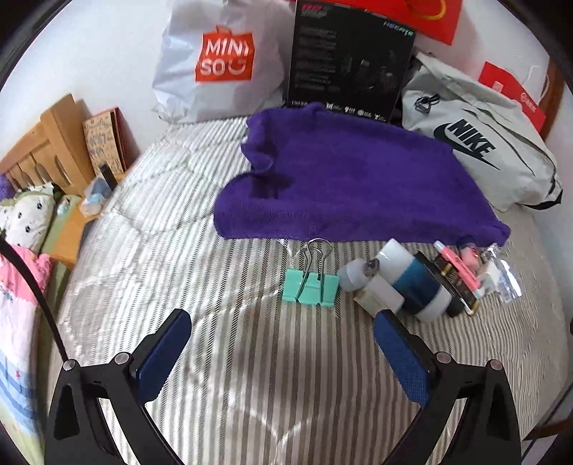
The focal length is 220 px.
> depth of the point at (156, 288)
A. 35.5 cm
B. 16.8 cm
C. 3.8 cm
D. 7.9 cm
B. 16.8 cm
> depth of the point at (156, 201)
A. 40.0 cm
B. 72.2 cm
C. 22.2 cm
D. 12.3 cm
C. 22.2 cm
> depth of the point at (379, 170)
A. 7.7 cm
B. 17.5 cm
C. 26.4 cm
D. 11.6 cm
C. 26.4 cm
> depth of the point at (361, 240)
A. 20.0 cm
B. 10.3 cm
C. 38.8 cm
A. 20.0 cm
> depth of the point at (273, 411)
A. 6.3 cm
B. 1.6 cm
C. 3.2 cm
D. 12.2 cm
D. 12.2 cm
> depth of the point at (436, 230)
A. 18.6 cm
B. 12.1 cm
A. 18.6 cm
